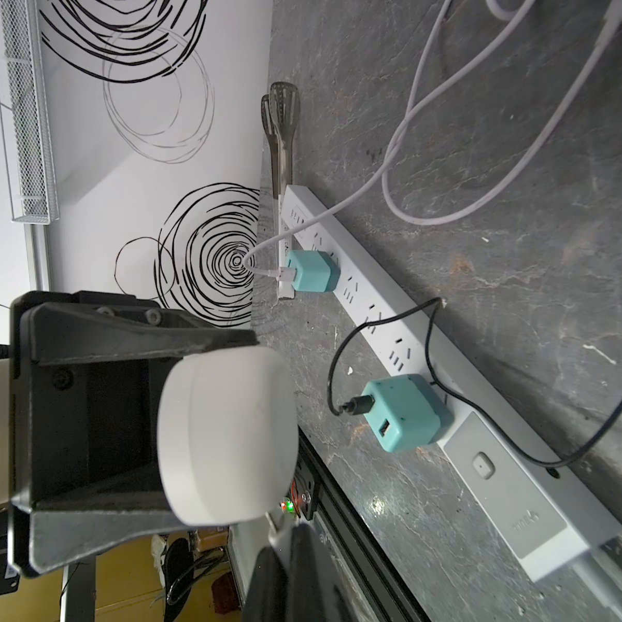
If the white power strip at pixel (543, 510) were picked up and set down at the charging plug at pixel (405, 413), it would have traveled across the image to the left.
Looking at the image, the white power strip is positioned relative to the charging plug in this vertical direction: down.
